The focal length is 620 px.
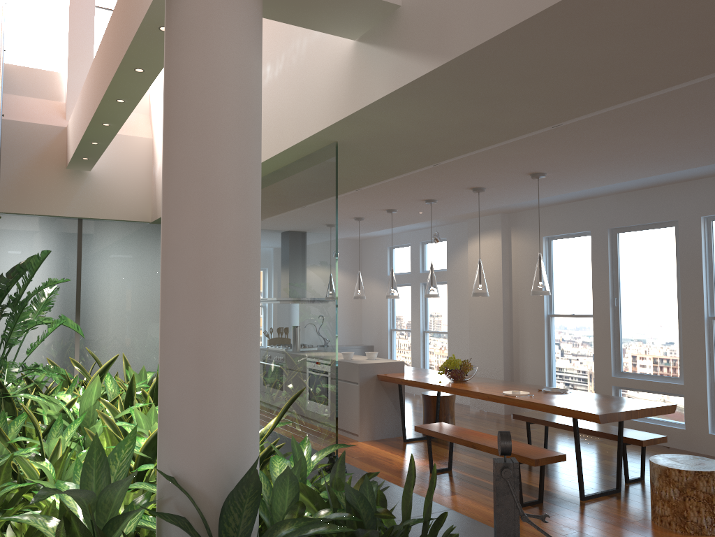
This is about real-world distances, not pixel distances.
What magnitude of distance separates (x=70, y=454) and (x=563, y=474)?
4085mm

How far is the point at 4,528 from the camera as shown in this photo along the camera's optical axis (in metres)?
2.70

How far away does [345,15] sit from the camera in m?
2.40

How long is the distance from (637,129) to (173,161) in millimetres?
2960

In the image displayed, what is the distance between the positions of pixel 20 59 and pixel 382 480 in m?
6.00

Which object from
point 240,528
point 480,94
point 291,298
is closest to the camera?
point 240,528

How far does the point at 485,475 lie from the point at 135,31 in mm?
4343

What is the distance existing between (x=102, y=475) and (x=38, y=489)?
1.05 meters

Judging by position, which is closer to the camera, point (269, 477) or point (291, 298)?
point (269, 477)

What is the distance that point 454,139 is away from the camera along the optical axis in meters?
3.04

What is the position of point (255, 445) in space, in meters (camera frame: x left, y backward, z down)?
(0.33, -2.02, 0.57)

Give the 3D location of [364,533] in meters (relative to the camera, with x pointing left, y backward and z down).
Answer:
(-0.02, -2.12, 0.91)

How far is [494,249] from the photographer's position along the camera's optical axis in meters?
8.52

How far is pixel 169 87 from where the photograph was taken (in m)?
2.01

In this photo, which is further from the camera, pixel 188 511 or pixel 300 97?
pixel 300 97

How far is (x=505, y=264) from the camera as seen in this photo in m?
8.41

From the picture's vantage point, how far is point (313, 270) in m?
3.24

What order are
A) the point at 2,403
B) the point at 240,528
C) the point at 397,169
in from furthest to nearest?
the point at 2,403
the point at 397,169
the point at 240,528

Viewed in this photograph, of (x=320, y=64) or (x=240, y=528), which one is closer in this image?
(x=240, y=528)

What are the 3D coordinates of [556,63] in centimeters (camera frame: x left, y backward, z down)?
(-67, -210, -69)

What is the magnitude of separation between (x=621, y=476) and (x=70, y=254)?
510cm

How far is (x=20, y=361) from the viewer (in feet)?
17.9

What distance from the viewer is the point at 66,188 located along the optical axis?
18.5 ft
